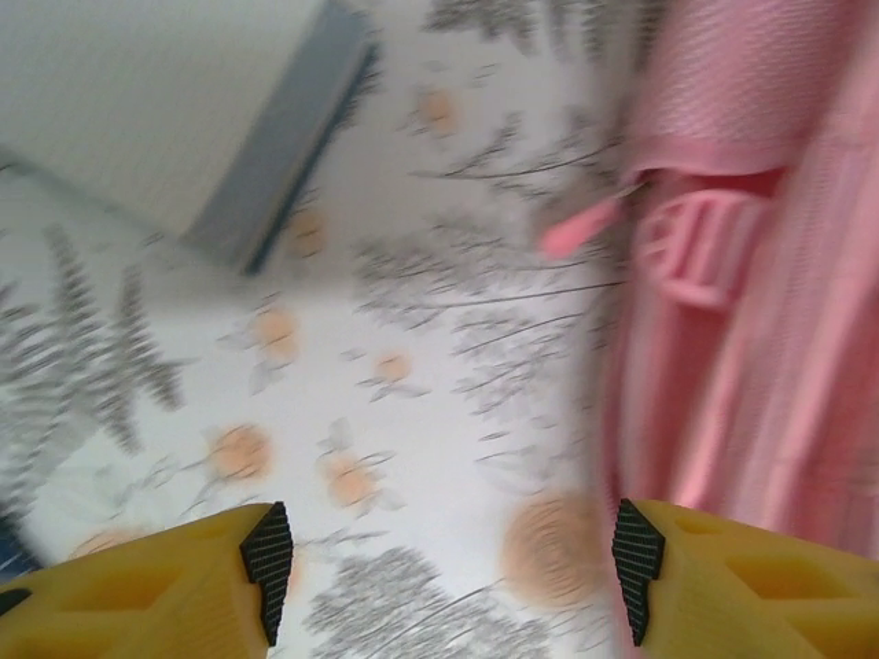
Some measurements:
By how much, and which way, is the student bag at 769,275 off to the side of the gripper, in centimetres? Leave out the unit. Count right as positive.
8.2

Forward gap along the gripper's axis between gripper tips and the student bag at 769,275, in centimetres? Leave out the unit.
6.1

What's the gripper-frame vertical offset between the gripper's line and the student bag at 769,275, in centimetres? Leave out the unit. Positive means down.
-2.5

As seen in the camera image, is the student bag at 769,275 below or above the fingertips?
above

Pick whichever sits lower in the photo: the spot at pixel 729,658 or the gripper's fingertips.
the spot at pixel 729,658

